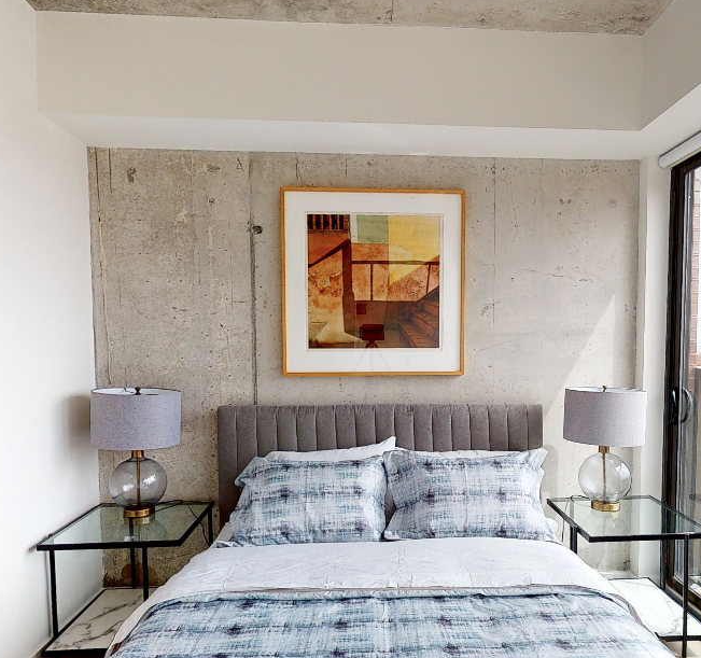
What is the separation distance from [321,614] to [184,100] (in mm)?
2156

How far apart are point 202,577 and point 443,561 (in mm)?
907

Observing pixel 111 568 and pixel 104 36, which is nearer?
pixel 104 36

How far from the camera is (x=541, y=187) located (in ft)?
10.7

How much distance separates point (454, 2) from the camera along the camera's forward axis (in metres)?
2.53

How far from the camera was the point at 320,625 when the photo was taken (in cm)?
186

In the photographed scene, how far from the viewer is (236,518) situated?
9.01 ft

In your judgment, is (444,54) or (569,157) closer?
(444,54)

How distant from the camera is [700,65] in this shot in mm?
2256

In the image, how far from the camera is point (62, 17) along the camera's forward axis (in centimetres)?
264

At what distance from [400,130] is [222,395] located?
5.33ft

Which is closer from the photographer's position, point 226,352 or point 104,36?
point 104,36

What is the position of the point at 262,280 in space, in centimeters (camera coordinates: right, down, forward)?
(-47, -26, 320)

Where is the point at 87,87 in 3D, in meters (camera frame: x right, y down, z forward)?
(-1.15, -1.05, 2.65)

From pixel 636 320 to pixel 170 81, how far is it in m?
2.67

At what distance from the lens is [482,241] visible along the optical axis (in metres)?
3.25

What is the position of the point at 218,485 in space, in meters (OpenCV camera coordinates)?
(-0.70, 0.83, 3.21)

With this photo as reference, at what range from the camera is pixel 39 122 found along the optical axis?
2658 millimetres

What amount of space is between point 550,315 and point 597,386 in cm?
48

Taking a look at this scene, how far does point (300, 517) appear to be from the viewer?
2648 mm

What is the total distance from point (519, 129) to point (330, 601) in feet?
7.08
